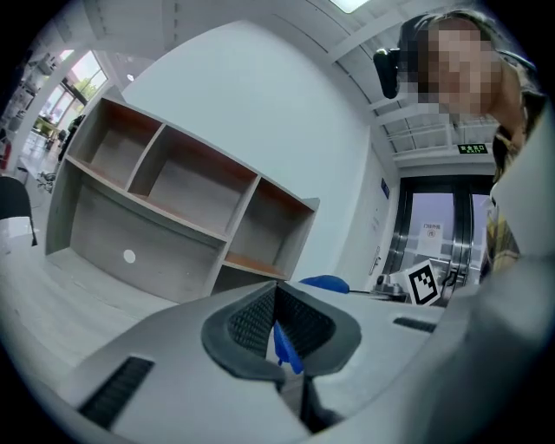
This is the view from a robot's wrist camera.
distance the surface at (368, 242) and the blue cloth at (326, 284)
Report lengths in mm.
They're about 1219 mm apart.
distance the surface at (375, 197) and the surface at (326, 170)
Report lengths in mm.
They're about 790 mm apart.
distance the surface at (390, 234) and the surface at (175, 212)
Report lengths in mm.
They're about 2088 mm apart.
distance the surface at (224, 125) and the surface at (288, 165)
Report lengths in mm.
They're about 319 mm apart.
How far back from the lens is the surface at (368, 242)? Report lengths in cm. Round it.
Depth: 109 cm.
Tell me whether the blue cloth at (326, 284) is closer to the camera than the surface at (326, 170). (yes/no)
Yes
